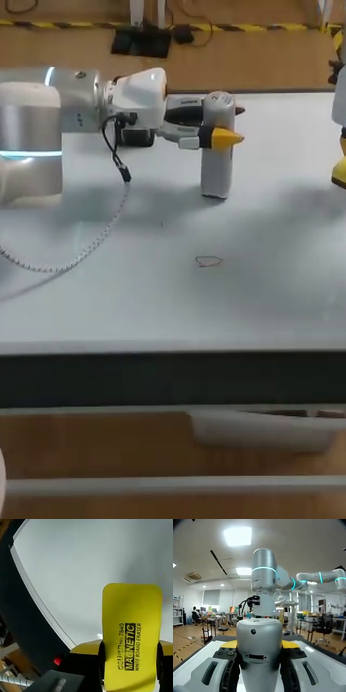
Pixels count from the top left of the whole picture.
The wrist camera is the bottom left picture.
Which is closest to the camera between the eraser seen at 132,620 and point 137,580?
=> The eraser seen at 132,620 is closest.
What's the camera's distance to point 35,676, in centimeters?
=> 31.5 centimeters from the camera.
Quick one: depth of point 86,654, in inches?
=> Approximately 3.5 inches.
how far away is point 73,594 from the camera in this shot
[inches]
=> It's about 8.3 inches away.
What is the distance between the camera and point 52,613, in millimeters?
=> Estimated at 233 millimeters.
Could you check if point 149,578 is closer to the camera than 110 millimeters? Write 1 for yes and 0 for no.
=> 0
